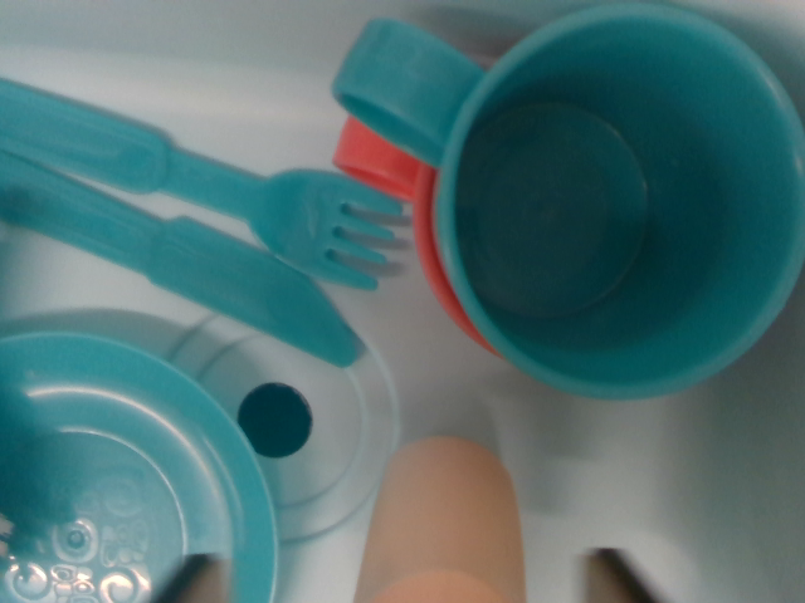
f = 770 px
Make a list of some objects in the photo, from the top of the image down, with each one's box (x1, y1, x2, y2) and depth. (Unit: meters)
1. teal plastic cup: [333, 5, 805, 398], 0.157 m
2. teal toy fork: [0, 79, 401, 289], 0.177 m
3. red plastic cup: [333, 117, 497, 356], 0.143 m
4. teal plastic plate: [0, 333, 278, 603], 0.181 m

